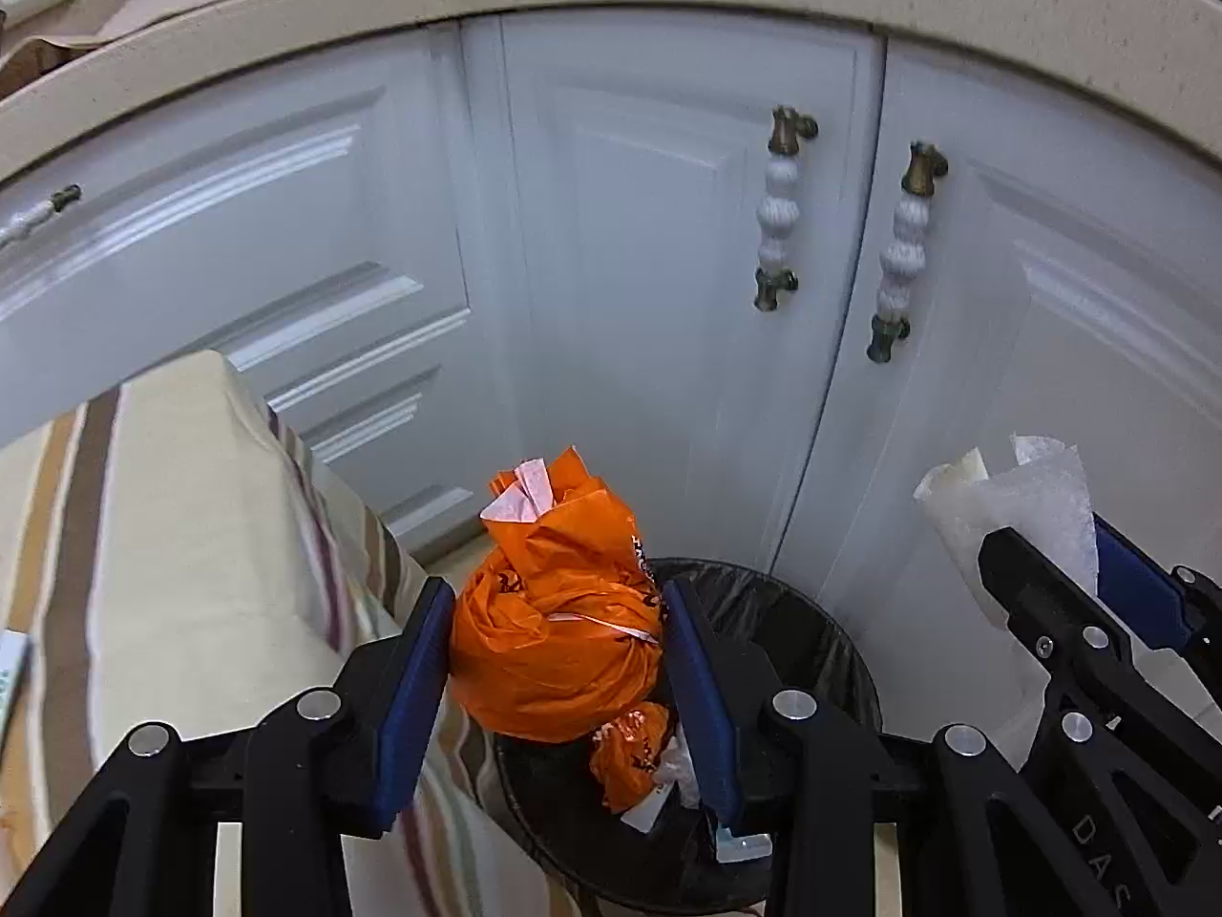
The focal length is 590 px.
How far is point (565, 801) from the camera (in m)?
0.369
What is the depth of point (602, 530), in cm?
10.9
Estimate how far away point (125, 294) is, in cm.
39.7
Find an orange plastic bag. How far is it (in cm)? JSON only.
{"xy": [556, 622], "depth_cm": 10.0}
